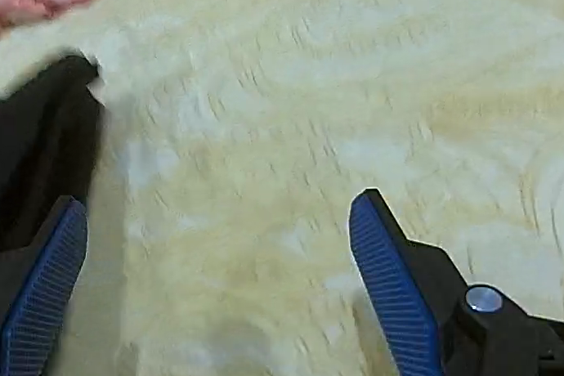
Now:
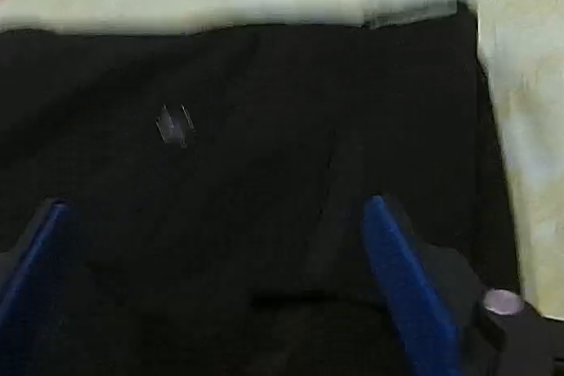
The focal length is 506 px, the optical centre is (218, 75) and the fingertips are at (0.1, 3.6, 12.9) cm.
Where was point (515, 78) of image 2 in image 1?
[136, 103]
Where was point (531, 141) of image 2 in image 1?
[141, 152]
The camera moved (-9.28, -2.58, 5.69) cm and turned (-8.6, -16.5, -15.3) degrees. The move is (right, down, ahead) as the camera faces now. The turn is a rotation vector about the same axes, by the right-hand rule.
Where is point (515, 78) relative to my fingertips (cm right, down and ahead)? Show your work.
Match in image 1: (136, 103)
Lens distortion: too large to triangulate
Depth ≈ 19.2 cm
Right of the camera ≈ 12.9 cm
Down from the camera ≈ 0.1 cm
From the fingertips = (right, down, depth) − fingertips = (12.9, 0.1, 19.2) − (0.1, 3.6, 12.9) = (12.8, -3.5, 6.3) cm
Between the fingers? no
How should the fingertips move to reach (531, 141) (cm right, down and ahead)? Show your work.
Match in image 1: (141, 152)
Lens distortion: too large to triangulate
Depth ≈ 16.2 cm
Right of the camera ≈ 11.8 cm
Down from the camera ≈ 2.5 cm
From the fingertips = (right, down, depth) − fingertips = (11.8, 2.5, 16.2) − (0.1, 3.6, 12.9) = (11.7, -1.1, 3.3) cm
Between the fingers? no
